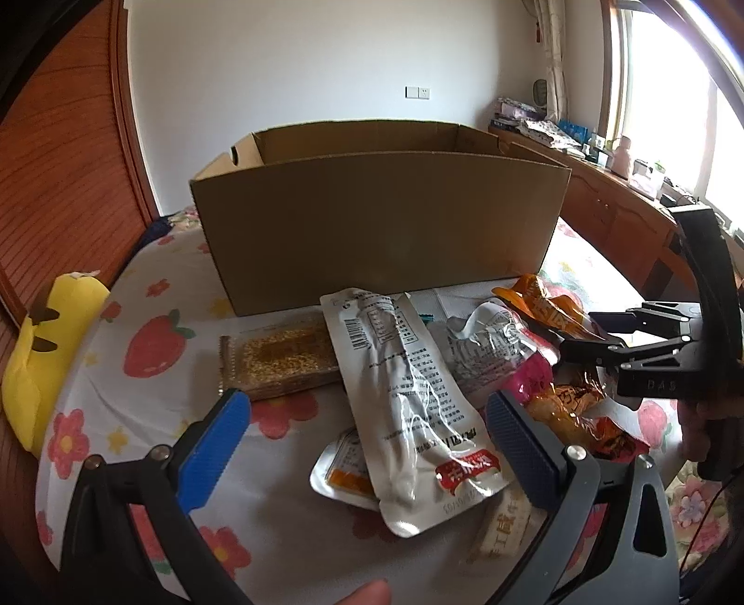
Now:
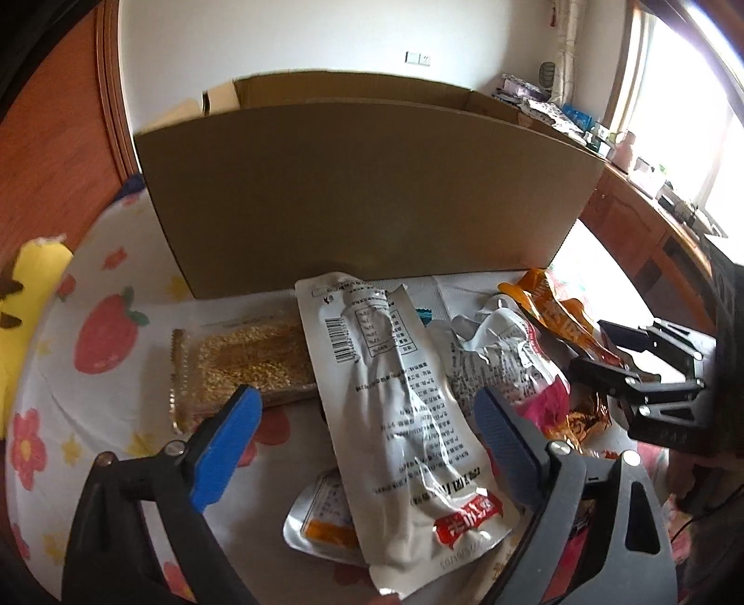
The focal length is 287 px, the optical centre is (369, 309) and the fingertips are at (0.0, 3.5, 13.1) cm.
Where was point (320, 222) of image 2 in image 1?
[338, 248]
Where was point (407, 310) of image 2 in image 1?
[409, 312]
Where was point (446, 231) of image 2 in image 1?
[440, 249]
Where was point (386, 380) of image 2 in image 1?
[391, 358]
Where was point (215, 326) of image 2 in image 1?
[256, 331]
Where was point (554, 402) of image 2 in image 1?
[538, 372]
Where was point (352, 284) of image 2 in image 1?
[365, 294]
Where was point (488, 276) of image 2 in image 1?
[483, 284]
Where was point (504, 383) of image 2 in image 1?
[496, 358]
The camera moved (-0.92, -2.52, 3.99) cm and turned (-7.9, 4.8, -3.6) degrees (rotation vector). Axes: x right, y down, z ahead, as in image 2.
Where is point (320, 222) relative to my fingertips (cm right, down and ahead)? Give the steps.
Match in image 1: (338, 248)
Lens distortion: too large to triangulate
Depth by eye ~ 15.0 cm
Right of the camera ~ -2.7 cm
Down from the camera ~ -4.7 cm
From the fingertips = (right, down, depth) - fingertips = (-2.7, -4.7, 15.0) - (0.0, 3.5, 13.1) = (-2.7, -8.2, 1.9) cm
Is that point where the fingertips would close? no
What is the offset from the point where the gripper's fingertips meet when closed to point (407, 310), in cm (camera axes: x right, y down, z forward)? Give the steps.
Match in image 1: (409, 312)
Lens distortion: small
Without the rotation = (409, 312) rotated by (7.9, -4.8, 3.6) degrees = (386, 274)
Disparity in y = 274 - 310 = -36 px
Pixels from centre = 274 - 309 = -35 px
Depth = (focal length * move down - pixels from centre * move ahead) / disparity = (287 * (-2.52) - (-35) * 3.99) / (-36) = (-723.24 - (-139.65)) / (-36) = -583.59 / (-36) = 16.2 cm
Right of the camera = (x - centre x) * depth / focal length = (407 - 369) * 16.2 / 287 = 2.1 cm
Down from the camera = (y - centre y) * depth / focal length = (310 - 309) * 16.2 / 287 = 0.1 cm
From the fingertips = (right, down, depth) - fingertips = (2.1, 0.1, 16.2) - (0.0, 3.5, 13.1) = (2.1, -3.4, 3.1) cm
Is that point where the fingertips would close? no
